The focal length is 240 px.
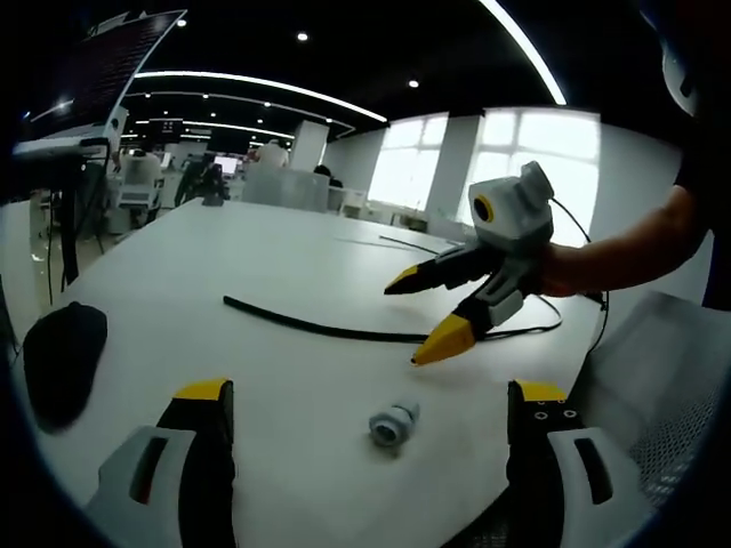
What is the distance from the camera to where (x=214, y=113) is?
14.696ft

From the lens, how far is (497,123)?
2434 millimetres

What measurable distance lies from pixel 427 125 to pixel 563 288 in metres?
4.371

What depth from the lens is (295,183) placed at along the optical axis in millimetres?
1143

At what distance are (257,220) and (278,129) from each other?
6.842m

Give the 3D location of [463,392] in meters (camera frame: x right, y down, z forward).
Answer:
(0.073, 0.090, 0.164)

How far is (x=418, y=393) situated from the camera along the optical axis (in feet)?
0.511

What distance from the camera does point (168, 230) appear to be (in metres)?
0.354

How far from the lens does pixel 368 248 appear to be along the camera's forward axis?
0.607 m

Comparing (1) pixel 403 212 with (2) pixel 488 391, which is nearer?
(2) pixel 488 391

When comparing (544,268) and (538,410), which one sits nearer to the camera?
(538,410)

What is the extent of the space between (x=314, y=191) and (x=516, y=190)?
1.175 meters

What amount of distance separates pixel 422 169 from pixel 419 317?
3.957 m

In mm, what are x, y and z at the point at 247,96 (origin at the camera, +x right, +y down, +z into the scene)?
(-2699, -3961, 3698)

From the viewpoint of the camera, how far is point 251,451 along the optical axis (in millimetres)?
83

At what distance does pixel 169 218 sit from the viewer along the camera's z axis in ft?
1.423

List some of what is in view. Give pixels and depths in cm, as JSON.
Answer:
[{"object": "gland", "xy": [394, 426], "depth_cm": 10.4}]

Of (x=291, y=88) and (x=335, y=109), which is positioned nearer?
(x=291, y=88)
